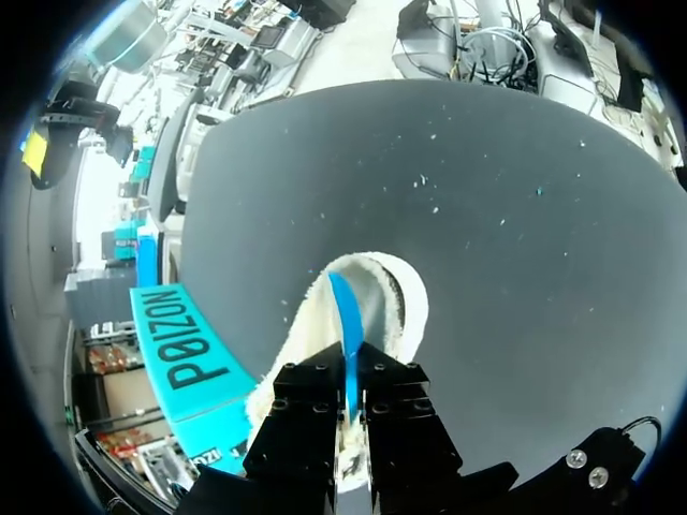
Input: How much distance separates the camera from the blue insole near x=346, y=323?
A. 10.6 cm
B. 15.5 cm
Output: A
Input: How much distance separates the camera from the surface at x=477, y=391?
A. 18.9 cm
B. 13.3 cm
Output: B
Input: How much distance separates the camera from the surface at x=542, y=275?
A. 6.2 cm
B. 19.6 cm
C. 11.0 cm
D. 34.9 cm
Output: C
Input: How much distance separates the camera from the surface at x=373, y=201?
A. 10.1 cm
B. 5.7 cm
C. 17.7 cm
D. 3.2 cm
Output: C
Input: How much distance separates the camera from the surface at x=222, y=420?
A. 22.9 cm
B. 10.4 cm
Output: A
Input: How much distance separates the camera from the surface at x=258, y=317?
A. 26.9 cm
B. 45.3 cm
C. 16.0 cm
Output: A
